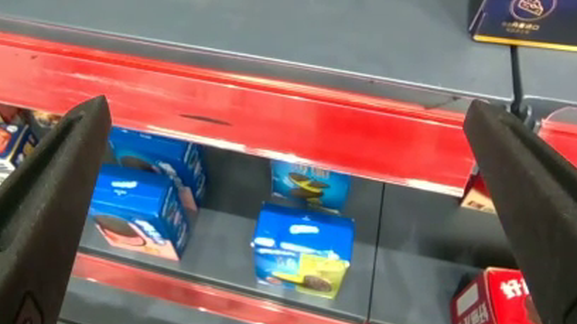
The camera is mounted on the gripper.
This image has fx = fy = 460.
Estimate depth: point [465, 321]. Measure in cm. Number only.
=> 53.5
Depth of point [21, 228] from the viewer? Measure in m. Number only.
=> 0.077
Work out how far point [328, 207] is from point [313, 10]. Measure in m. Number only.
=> 0.410
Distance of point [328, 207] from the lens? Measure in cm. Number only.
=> 62.2
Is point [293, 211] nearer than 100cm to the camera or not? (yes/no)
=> yes
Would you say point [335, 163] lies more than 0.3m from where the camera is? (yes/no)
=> no
